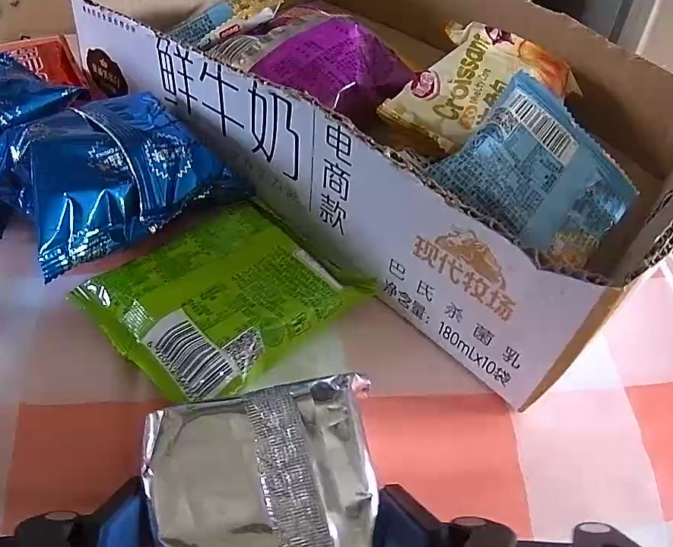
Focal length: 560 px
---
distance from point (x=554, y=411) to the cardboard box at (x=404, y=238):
8.0 centimeters
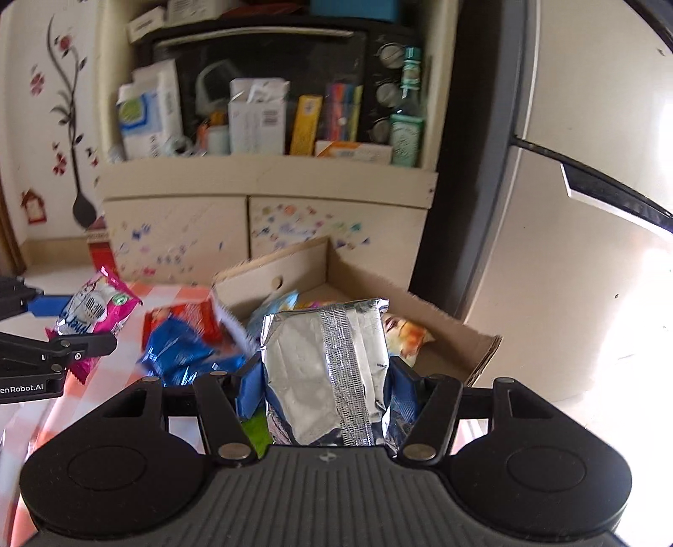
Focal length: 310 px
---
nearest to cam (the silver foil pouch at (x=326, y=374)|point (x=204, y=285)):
The silver foil pouch at (x=326, y=374)
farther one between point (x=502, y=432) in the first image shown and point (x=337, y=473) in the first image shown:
Point (x=502, y=432) in the first image shown
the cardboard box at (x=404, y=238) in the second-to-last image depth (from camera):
17.6 centimeters
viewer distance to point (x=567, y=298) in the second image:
40.7 centimeters
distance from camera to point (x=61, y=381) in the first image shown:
16.9 centimeters
